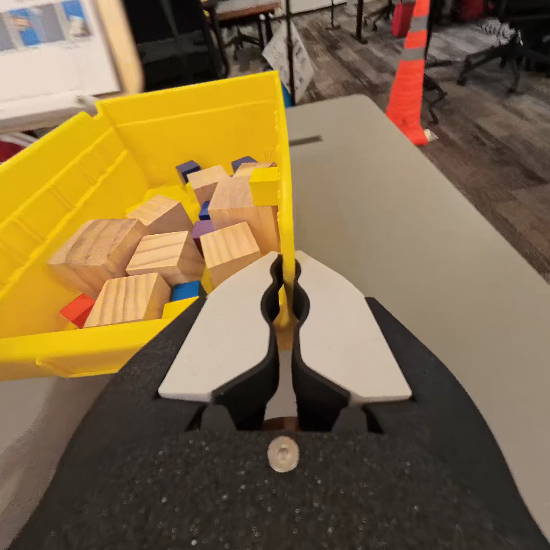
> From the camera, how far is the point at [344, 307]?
~89 millimeters.
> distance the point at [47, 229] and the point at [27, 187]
~34 millimeters.
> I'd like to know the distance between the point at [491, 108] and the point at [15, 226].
~2597 millimeters.
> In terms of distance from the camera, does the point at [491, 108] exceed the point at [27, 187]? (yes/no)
Yes.
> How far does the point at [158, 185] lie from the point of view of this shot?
~366 millimeters.
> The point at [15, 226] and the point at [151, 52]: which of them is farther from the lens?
The point at [151, 52].
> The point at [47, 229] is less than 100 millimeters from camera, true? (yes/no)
No.
